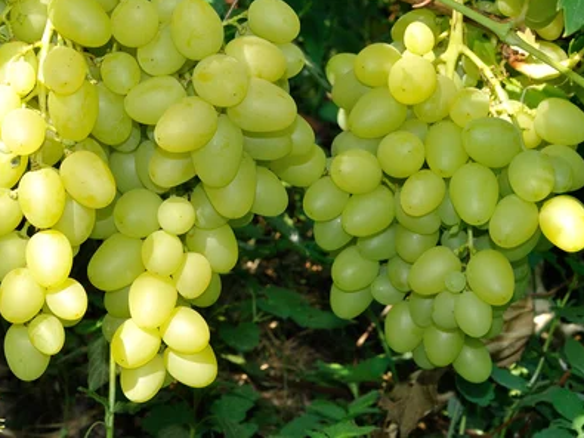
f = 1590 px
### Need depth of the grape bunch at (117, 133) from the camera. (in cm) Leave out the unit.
68

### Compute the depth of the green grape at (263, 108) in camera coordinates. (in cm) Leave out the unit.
66

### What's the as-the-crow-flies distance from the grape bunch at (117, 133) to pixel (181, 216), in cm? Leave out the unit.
5

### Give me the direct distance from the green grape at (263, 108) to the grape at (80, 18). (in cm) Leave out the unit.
8

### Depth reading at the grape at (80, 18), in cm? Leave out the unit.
65

